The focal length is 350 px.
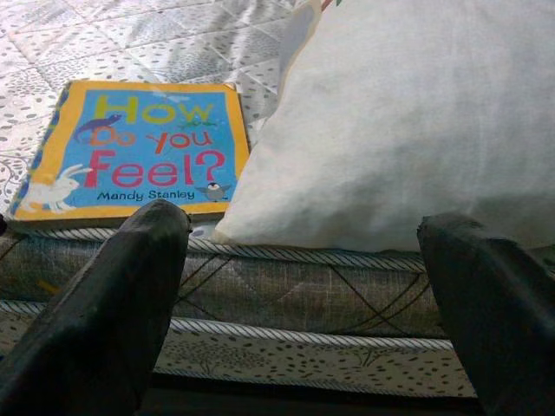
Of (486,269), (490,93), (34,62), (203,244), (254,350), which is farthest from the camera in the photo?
(34,62)

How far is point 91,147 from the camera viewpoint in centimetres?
29.8

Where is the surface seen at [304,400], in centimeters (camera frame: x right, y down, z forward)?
(3.0, 21.9, 39.3)

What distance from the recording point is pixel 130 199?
263 mm

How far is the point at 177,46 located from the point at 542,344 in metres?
0.497

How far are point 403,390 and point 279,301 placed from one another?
207mm

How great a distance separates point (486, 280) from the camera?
0.228 feet

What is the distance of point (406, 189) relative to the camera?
192 mm

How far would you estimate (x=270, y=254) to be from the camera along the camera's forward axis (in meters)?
0.241

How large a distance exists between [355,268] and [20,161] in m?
0.283

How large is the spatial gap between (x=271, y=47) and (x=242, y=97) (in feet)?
0.456

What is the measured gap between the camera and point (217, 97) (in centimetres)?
37.7

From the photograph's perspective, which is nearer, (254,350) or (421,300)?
(421,300)

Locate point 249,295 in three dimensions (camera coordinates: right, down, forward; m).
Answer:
(-0.020, 0.064, 0.251)

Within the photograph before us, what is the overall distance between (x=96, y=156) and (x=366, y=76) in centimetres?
22.2

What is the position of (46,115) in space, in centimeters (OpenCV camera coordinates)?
(-22.2, -8.5, 33.6)

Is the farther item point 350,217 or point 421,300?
point 421,300

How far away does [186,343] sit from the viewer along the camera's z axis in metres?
0.306

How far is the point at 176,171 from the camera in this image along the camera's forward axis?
0.291 metres

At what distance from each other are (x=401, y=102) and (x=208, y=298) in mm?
182

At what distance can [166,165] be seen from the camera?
295 mm

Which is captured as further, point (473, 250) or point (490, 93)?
point (490, 93)

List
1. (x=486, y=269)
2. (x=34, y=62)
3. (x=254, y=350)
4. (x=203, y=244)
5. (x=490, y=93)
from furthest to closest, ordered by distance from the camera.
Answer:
(x=34, y=62), (x=254, y=350), (x=203, y=244), (x=490, y=93), (x=486, y=269)
